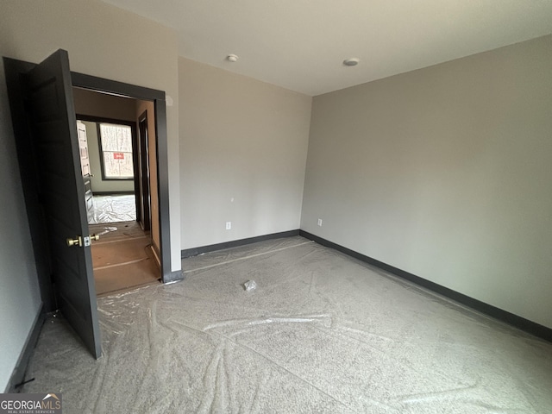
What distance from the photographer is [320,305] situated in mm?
2373

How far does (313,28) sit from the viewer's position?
201cm

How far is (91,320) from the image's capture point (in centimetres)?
152

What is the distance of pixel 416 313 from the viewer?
2346 millimetres

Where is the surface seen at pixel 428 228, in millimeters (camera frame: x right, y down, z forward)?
(1886, 273, 2770)

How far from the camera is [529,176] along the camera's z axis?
6.83 ft

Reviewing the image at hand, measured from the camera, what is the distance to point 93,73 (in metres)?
1.85

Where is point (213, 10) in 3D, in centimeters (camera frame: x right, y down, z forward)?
(-52, -162, 184)

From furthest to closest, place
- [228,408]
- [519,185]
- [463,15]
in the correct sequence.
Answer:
[519,185], [463,15], [228,408]

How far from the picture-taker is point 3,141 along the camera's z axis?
58.7 inches

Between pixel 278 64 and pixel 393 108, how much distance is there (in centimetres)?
162

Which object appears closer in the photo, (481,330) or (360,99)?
(481,330)

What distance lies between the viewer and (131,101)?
13.6ft

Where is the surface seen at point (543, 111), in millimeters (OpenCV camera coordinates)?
(2376, -846, 1983)

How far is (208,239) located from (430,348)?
2.92m

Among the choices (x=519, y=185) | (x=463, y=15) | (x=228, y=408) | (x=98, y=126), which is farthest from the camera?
(x=98, y=126)

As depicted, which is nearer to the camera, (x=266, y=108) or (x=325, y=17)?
(x=325, y=17)

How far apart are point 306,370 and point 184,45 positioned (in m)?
3.30

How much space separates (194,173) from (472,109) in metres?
3.34

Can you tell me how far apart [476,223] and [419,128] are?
1260mm

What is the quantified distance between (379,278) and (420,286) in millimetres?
476

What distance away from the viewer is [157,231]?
3.01m
